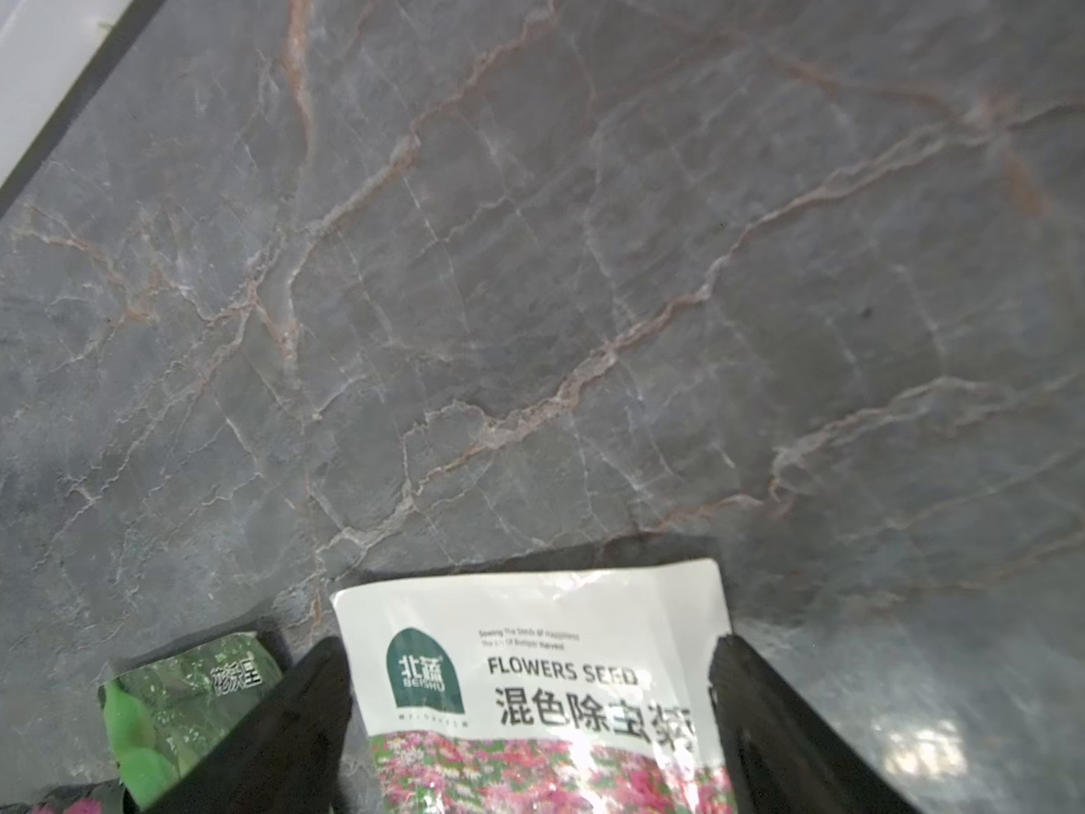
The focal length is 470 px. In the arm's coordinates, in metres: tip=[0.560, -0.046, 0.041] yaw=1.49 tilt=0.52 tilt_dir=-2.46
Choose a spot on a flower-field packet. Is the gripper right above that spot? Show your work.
Flower-field packet: pixel (530, 682)
Going straight down, the gripper lands at: (570, 602)
Offset right in the image ≈ -0.010 m
Offset up in the image ≈ -0.022 m
Image right, in the arm's axes = (cos(yaw), sin(yaw)) = (cos(1.49), sin(1.49)) = (0.081, 0.997)
Image up, in the arm's axes = (-sin(yaw), cos(yaw)) = (-0.997, 0.081)
Move = offset right × image right + offset up × image up = -0.010 × (0.081, 0.997) + (-0.022) × (-0.997, 0.081) = (0.021, -0.012) m
Goal = tip + move = (0.560, -0.046) + (0.021, -0.012) = (0.581, -0.058) m
Length of the move = √(0.021² + (-0.012)²) = 0.024 m
Lined up (within 0.02 m)? 0.024 ≥ 0.02, so no
